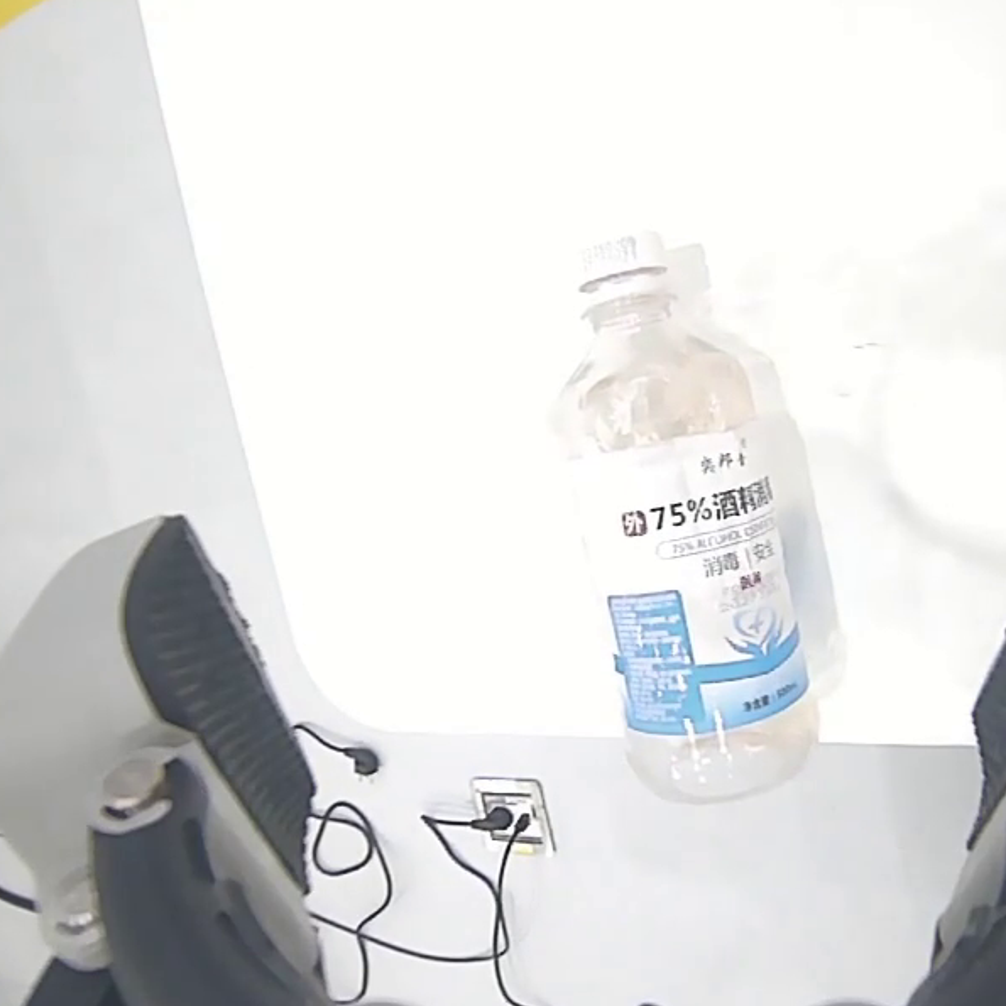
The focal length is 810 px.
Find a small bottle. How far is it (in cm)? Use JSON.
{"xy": [665, 445], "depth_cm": 24.5}
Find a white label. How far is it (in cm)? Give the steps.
Pixel: (680, 533)
Opposite edges: (668, 444), (724, 728)
Size in pixels = √((724 - 668)² + (728 - 444)²) = 289 px
True size ≈ 9.0 cm
Distance from the camera = focal length · true size / size in pixels = 810 · 9.0 / 289 = 25.2 cm
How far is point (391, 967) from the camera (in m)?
1.322
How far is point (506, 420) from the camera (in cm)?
32.2
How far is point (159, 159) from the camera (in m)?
1.277
